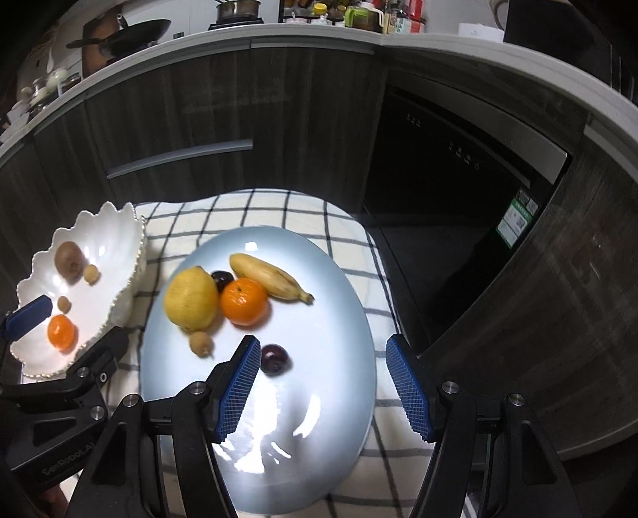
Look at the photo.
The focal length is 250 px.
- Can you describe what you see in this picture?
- An open gripper with blue pads reaches over a pale blue plate of fruit on a checked cloth, with a white scalloped bowl of fruit to the left and dark kitchen cabinets behind.
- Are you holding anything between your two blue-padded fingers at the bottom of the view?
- No, those fingers are open with nothing gripped between them.
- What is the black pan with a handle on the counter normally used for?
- It is normally used for frying or cooking food on a stove.
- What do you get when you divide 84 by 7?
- Dividing 84 by 7 gives 12.
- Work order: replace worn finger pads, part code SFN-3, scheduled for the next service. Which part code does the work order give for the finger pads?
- SFN-3
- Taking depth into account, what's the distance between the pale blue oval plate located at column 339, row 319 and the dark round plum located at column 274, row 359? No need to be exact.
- About 8 centimeters
